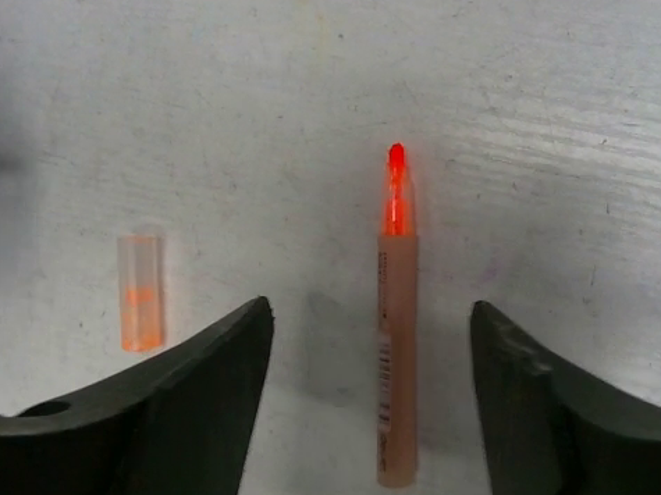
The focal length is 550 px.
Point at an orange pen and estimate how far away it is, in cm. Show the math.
Position in the image: (397, 246)
Opposite edges: (397, 143), (397, 487)
Apparent span = 487 - 143 = 344 px
True span ≈ 10.5 cm
Distance = focal length × true span / apparent span = 550 × 10.5 / 344 = 16.8 cm
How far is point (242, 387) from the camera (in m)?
0.127
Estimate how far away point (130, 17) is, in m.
0.183
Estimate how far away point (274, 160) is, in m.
0.173
